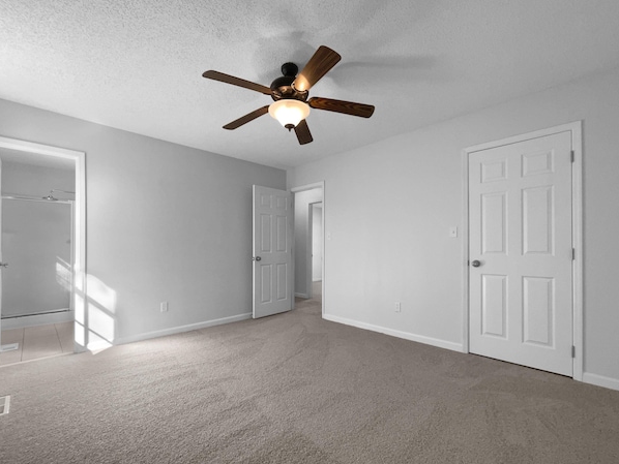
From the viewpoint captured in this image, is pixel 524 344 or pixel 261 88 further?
pixel 524 344

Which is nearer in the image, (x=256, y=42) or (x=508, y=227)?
(x=256, y=42)

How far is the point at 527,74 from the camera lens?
2481mm

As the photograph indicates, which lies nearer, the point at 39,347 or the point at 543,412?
the point at 543,412

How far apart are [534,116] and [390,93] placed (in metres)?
1.36

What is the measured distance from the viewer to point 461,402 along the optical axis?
2.18 metres

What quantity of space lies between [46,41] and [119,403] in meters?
2.60

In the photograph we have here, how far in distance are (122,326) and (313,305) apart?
10.3 feet

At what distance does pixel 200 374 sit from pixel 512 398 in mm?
2528

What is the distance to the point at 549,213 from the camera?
2.73m

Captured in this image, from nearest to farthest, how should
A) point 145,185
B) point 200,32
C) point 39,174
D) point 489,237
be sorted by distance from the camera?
point 200,32, point 489,237, point 145,185, point 39,174

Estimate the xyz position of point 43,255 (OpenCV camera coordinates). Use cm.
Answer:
(-420, 38, 457)

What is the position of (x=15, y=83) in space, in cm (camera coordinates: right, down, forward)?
(-252, -127, 247)

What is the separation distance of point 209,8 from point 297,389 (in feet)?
8.87

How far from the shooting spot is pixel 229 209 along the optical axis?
452 cm

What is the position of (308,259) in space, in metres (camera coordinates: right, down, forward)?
(-0.02, 0.63, 6.61)

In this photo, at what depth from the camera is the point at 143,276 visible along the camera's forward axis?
362 cm

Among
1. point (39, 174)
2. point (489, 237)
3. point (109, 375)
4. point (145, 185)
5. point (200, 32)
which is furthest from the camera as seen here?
point (39, 174)

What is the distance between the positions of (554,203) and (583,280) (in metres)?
0.70

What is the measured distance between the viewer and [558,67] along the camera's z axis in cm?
239

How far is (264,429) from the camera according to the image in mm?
1840

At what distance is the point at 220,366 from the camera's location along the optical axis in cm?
280

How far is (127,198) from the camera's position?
352cm
